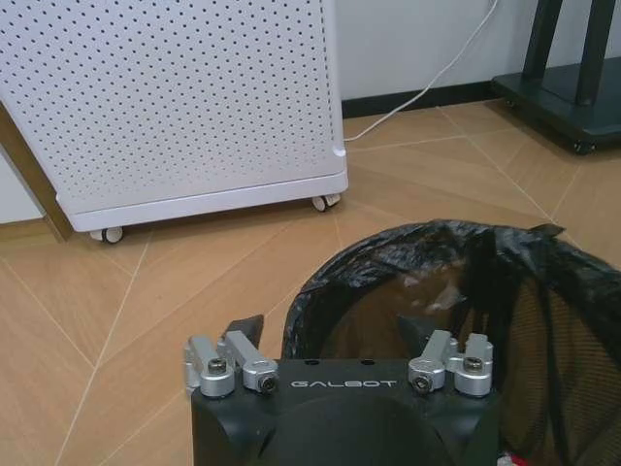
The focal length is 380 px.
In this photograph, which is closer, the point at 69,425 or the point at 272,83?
the point at 69,425

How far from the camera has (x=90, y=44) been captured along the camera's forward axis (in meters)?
0.565

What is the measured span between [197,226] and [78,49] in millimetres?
387

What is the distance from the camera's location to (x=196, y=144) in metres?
0.675

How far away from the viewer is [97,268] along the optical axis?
760 mm

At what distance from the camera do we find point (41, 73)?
0.581 meters

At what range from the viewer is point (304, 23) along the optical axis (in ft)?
1.897

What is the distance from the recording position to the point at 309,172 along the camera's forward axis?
2.403 feet

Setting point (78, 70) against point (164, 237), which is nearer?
point (78, 70)

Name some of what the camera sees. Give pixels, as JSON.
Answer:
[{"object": "trash bin", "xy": [455, 281]}, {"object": "red scrap", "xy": [517, 461]}]

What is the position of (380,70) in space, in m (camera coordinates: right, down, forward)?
(0.207, -0.508, 1.143)

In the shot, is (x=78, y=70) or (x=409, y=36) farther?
(x=409, y=36)

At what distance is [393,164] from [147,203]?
582 millimetres

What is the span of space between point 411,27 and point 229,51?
0.709 metres

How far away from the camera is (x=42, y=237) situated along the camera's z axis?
33.33 inches

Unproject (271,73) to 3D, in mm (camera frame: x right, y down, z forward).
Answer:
(-66, -269, 617)

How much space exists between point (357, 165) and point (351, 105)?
31.2cm

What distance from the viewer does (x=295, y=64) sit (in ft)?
2.010
